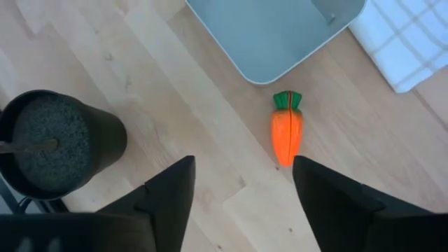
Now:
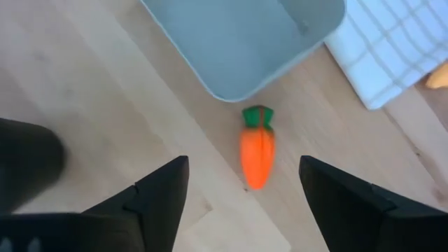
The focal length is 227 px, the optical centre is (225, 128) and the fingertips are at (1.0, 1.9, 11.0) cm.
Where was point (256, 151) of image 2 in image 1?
[285, 133]
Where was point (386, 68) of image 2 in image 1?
[414, 52]
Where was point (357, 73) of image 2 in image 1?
[383, 59]
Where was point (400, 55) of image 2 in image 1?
[430, 38]
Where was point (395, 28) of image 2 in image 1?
[425, 12]
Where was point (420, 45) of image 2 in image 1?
out of view
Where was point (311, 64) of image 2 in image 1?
[337, 51]
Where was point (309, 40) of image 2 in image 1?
[334, 29]
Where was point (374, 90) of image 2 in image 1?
[402, 74]
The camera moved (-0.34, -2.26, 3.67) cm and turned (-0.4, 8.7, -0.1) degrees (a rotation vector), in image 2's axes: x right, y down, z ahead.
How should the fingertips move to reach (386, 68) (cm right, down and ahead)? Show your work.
In image 1: (414, 52)
Lens distortion: small
Corrected for the turn = (414, 52) rotated by (0.4, -8.7, 0.1) degrees = (362, 58)
Shift in x = 362 - 386 = -24 px
Pixels from centre = 362 - 225 = 137 px
Depth = (focal length · move right - pixels from centre · move ahead) / shift = (227 · (-0.34) - 137 · 3.67) / (-24) = (-77.18 - 502.79) / (-24) = -579.97 / (-24) = 24.2 cm
Right of the camera = (x - centre x) · depth / focal length = (386 - 225) · 24.2 / 227 = 17.2 cm
Down from the camera = (y - centre y) · depth / focal length = (68 - 128) · 24.2 / 227 = -6.4 cm
From the fingertips = (right, down, depth) - fingertips = (17.2, -6.4, 24.2) - (1.0, 1.9, 11.0) = (16.2, -8.3, 13.2) cm
Would the fingertips close on that exact spot? no
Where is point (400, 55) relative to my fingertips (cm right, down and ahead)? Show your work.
In image 1: (430, 38)
Lens distortion: small
Corrected for the turn = (430, 38) rotated by (0.4, -8.7, 0.1) degrees = (375, 47)
Shift in x = 375 - 400 = -25 px
Pixels from centre = 375 - 225 = 150 px
Depth = (focal length · move right - pixels from centre · move ahead) / shift = (227 · (-0.34) - 150 · 3.67) / (-25) = (-77.18 - 550.5) / (-25) = -627.68 / (-25) = 25.1 cm
Right of the camera ≈ 19.5 cm
Down from the camera ≈ -8.1 cm
From the fingertips = (right, down, depth) - fingertips = (19.5, -8.1, 25.1) - (1.0, 1.9, 11.0) = (18.5, -10.0, 14.1) cm
Would the fingertips close on that exact spot? no
